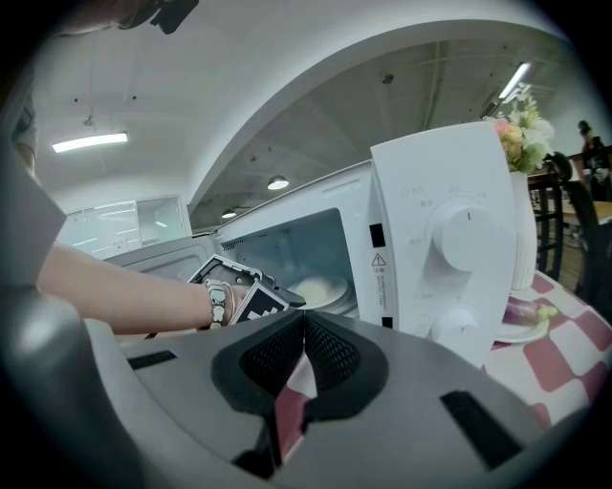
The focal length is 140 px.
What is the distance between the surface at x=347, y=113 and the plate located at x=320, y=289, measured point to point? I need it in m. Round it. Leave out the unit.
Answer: 3.6
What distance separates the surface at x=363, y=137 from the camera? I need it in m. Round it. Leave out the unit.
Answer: 3.2
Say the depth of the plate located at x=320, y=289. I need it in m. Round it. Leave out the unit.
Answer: 0.3
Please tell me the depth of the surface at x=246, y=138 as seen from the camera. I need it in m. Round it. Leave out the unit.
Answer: 1.3
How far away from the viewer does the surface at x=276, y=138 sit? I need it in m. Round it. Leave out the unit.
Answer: 2.8
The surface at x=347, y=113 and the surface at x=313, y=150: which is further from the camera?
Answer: surface at x=313, y=150
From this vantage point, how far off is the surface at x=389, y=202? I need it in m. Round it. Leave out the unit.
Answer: 0.1
